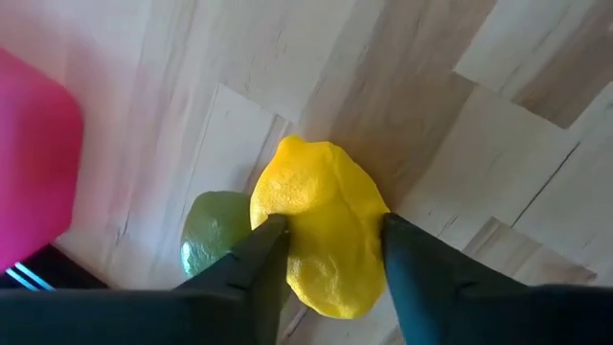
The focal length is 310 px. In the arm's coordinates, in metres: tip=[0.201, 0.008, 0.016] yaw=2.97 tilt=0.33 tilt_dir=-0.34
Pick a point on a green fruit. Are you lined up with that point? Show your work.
Green fruit: pixel (212, 230)
Where the gripper would land: (337, 229)
Gap right in the image ≈ -0.043 m
Gap up in the image ≈ 0.000 m
Image right, in the arm's axes = (cos(yaw), sin(yaw)) = (cos(2.97), sin(2.97)) = (-0.985, 0.171)
Image up, in the arm's axes = (-sin(yaw), cos(yaw)) = (-0.171, -0.985)
Move = gap right × image right + gap up × image up = -0.043 × (-0.985, 0.171) + 0.000 × (-0.171, -0.985) = (0.042, -0.007) m
Goal = tip + move = (0.201, 0.008) + (0.042, -0.007) = (0.243, 0.001) m
Length of the move = √(0.042² + (-0.007)²) = 0.043 m
Lined up (within 0.02 m)? 0.043 ≥ 0.02, so no
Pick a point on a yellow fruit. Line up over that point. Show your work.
Yellow fruit: pixel (322, 225)
Where the gripper would land: (337, 229)
Gap right in the image ≈ -0.001 m
Gap up in the image ≈ 0.008 m
Image right, in the arm's axes = (cos(yaw), sin(yaw)) = (cos(2.97), sin(2.97)) = (-0.985, 0.171)
Image up, in the arm's axes = (-sin(yaw), cos(yaw)) = (-0.171, -0.985)
Move = gap right × image right + gap up × image up = -0.001 × (-0.985, 0.171) + 0.008 × (-0.171, -0.985) = (0.000, -0.008) m
Goal = tip + move = (0.201, 0.008) + (0.000, -0.008) = (0.201, 0.000) m
Length of the move = √(0.000² + (-0.008)²) = 0.008 m
Lined up before the move (within 0.02 m)? 0.008 < 0.02, so yes
